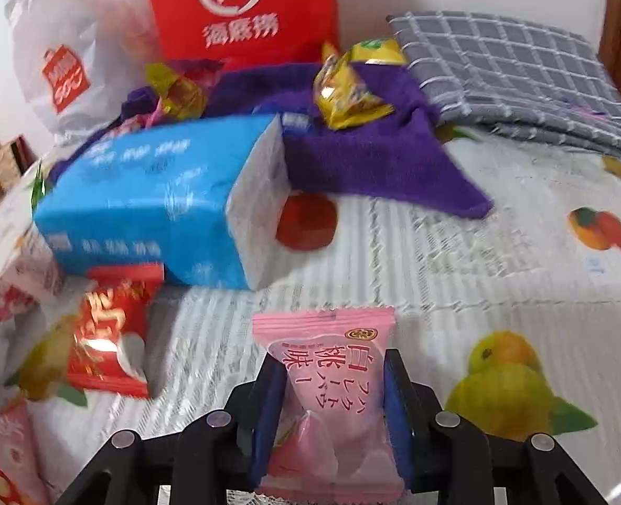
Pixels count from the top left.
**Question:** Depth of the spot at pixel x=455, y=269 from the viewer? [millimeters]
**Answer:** 159 mm.

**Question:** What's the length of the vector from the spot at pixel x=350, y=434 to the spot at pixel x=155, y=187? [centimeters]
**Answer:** 13.0 cm.

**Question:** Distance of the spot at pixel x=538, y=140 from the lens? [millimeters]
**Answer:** 253 mm.

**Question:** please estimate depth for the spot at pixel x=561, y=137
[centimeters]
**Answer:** 24.5 cm.

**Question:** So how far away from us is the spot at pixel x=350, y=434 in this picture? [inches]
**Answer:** 3.4 in.

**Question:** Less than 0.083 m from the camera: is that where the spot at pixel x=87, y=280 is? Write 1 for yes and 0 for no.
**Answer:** 0

